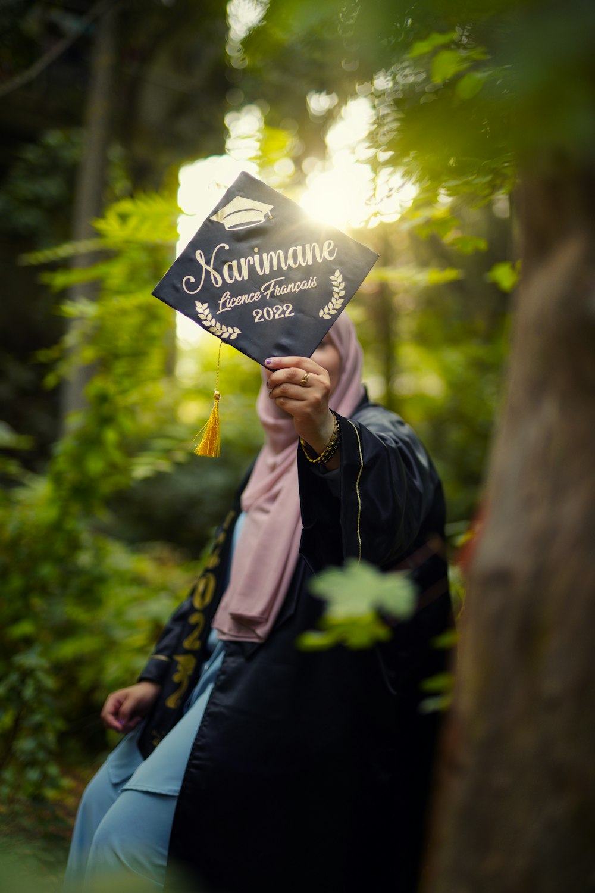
the graduation cap tassel at pixel (212, 424) observed depth: 1130 mm
the graduation cap at pixel (265, 272) range from camera: 1087 mm
the spot at (486, 698) camera depth: 589 mm
nearer the camera, the pink hijab at pixel (276, 506) or the spot at (546, 105): the spot at (546, 105)
the spot at (537, 575) observed depth: 579 mm
